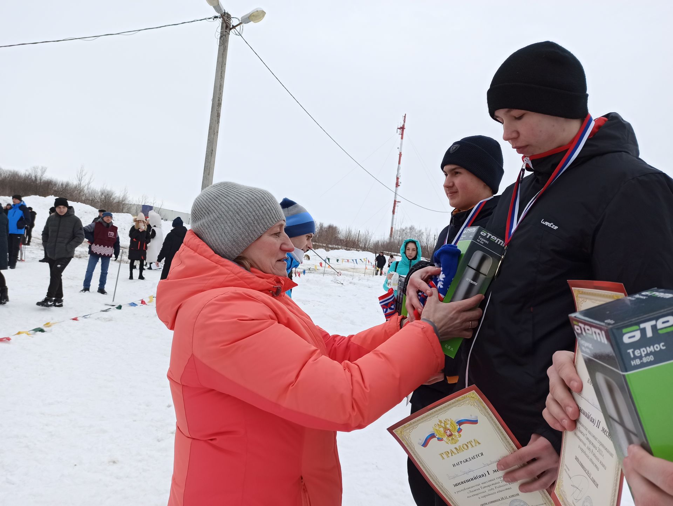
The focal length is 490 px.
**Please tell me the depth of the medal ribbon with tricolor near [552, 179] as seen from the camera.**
approx. 103.2 cm

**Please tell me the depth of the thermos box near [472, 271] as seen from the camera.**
approx. 104.8 cm

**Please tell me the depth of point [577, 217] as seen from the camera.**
approx. 97.6 cm

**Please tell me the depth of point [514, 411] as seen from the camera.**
approx. 103.3 cm

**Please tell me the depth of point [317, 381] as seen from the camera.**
approx. 100.5 cm

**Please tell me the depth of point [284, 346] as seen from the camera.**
approx. 102.0 cm

